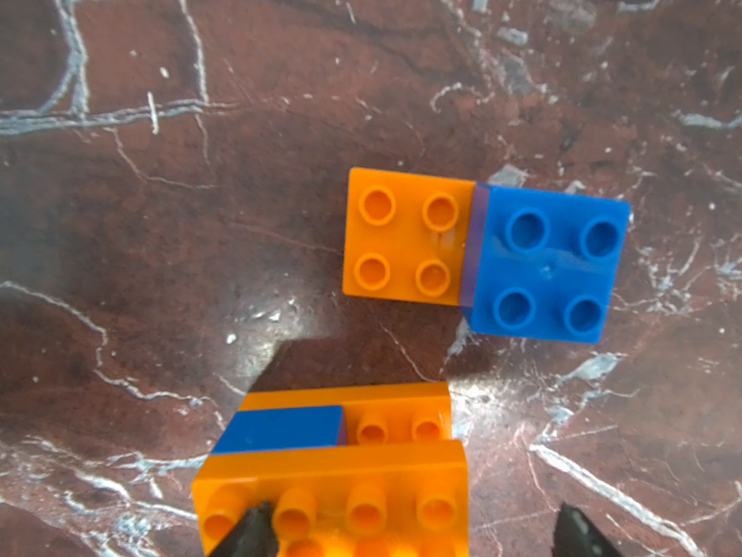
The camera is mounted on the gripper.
Prompt: With the photo rotated by two full turns, is the blue square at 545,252 to the left or right of the lego at 406,212?
Response: Right

Prompt: If you average the pixel positions of the blue square and the lego at 406,212, is the result to the left or right of the lego at 406,212?
Response: Right

